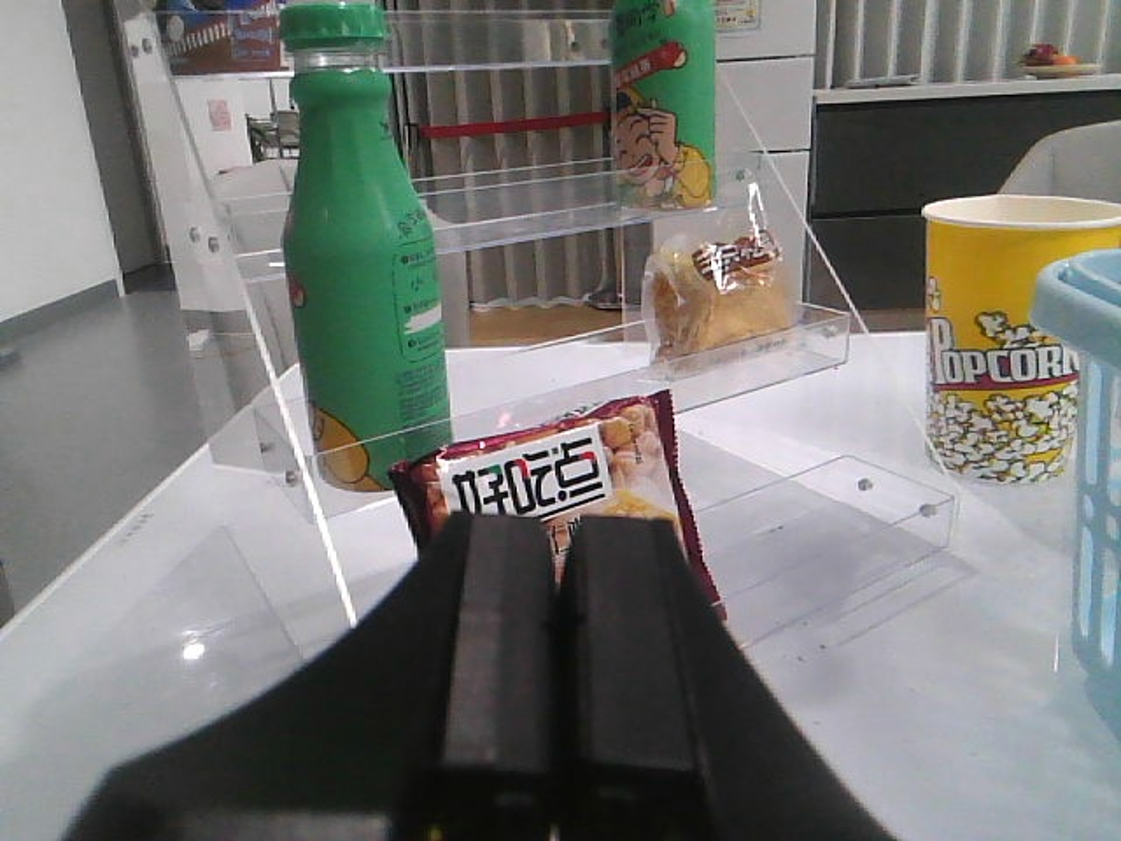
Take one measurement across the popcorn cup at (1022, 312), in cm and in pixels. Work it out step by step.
Real size ≈ 19.5 cm
Edge pixels: (1022, 195), (1022, 482)
Apparent size = 482 − 195 = 287 px
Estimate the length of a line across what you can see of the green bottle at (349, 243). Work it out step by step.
Real size ≈ 6.2 cm
Edge pixels: (284, 253), (431, 232)
Apparent size = √((431 − 284)² + (253 − 232)²) = 148 px
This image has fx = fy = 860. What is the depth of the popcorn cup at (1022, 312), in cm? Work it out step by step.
Depth = focal length × real size / apparent size = 860 × 19.5 / 287 = 58.4 cm
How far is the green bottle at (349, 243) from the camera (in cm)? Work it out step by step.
Depth = focal length × real size / apparent size = 860 × 6.2 / 148 = 36.0 cm
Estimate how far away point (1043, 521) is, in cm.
52.7
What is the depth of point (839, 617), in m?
0.445
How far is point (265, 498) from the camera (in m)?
0.620
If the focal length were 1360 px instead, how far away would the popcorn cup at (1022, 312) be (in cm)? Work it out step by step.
Depth = focal length × real size / apparent size = 1360 × 19.5 / 287 = 92.4 cm
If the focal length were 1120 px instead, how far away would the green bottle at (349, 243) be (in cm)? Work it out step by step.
Depth = focal length × real size / apparent size = 1120 × 6.2 / 148 = 46.9 cm
